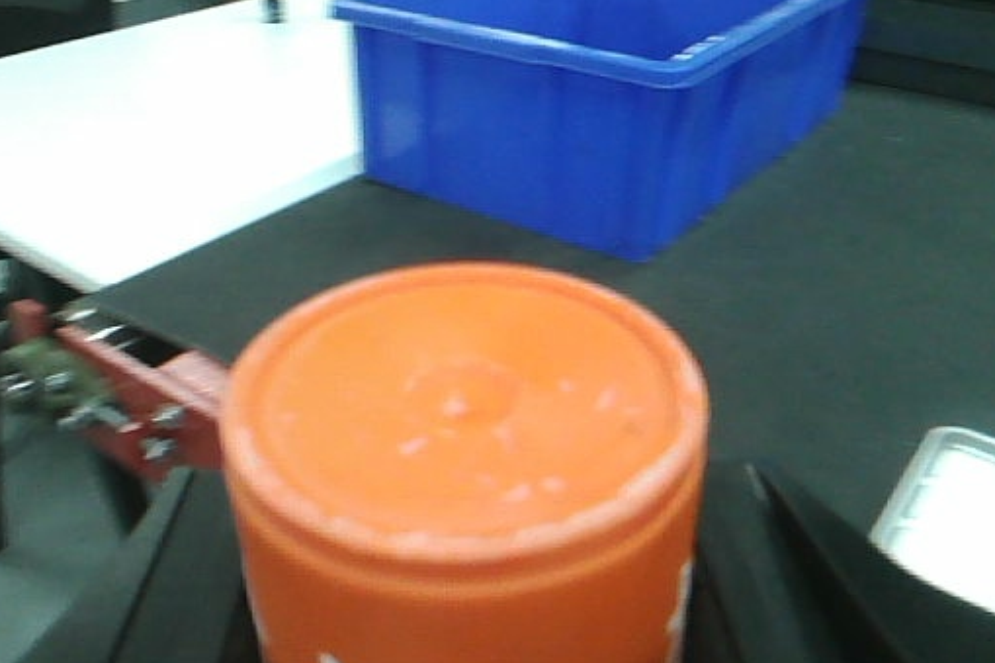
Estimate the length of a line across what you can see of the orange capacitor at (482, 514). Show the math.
Actual size ~ 4.1 cm
Opposite edges: (235, 514), (698, 514)
Apparent size = 698 - 235 = 463 px
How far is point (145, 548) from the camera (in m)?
0.097
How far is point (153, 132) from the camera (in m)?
1.134
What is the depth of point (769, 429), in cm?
61.9
